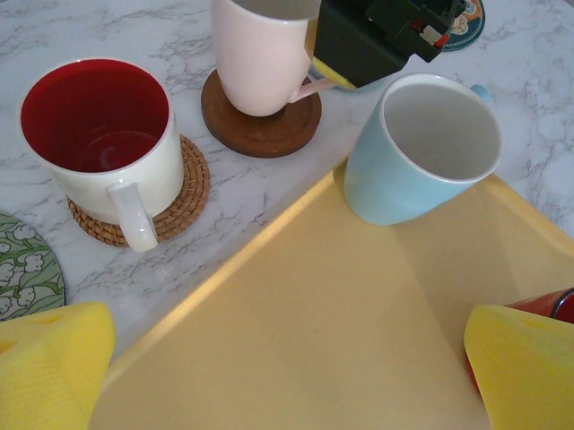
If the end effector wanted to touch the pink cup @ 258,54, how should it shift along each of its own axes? left: 2.2 centimetres, then up: 5.1 centimetres, then forward: 18.0 centimetres
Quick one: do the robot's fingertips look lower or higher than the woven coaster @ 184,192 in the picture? lower
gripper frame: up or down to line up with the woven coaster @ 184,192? down
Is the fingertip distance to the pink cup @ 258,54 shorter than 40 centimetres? yes
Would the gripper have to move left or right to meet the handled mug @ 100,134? left
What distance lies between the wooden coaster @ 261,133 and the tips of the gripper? approximately 23.4 centimetres
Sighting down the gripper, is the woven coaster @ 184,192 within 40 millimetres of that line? no
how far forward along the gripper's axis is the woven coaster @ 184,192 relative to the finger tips approximately 17.9 centimetres
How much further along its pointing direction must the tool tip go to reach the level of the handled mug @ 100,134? approximately 18.9 centimetres
